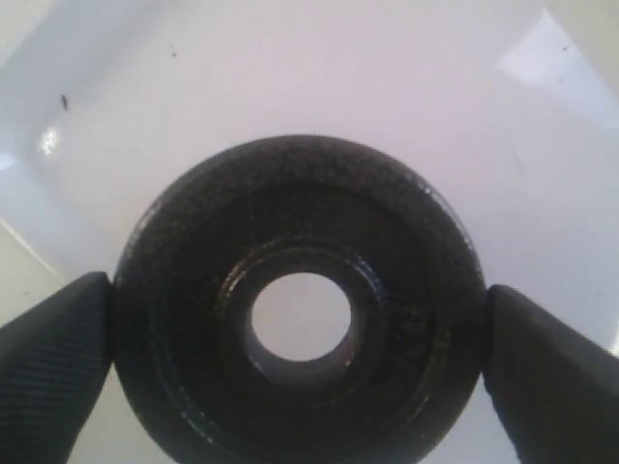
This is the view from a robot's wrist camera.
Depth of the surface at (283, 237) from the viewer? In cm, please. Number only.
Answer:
9.5
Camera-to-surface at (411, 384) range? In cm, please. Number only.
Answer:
9.7
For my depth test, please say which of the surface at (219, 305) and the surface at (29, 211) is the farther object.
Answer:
surface at (29, 211)
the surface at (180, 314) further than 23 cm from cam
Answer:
nope
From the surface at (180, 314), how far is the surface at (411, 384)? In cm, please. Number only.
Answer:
4.9
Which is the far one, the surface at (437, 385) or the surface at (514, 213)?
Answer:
surface at (514, 213)
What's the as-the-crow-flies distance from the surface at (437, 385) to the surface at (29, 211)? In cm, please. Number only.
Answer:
15.2
